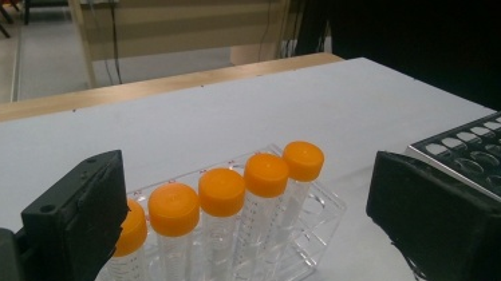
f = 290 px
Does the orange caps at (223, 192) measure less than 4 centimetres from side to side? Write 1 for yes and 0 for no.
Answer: 1
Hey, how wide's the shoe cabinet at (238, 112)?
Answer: No shoe cabinet in view, so I can't say.
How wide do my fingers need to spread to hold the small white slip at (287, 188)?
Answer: I can't answer that: there isn't a small white slip in the photo.
